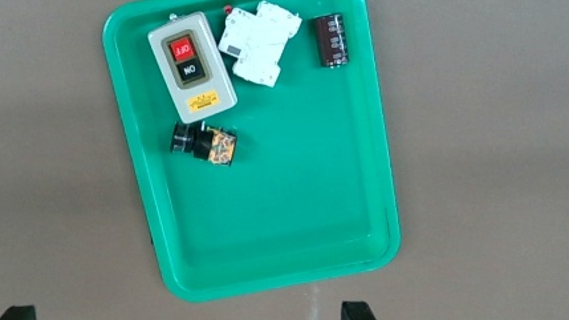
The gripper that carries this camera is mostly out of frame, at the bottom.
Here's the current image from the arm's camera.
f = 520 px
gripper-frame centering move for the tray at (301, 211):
Right 9.6 cm and down 7.8 cm.
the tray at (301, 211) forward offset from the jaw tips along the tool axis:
40.7 cm.
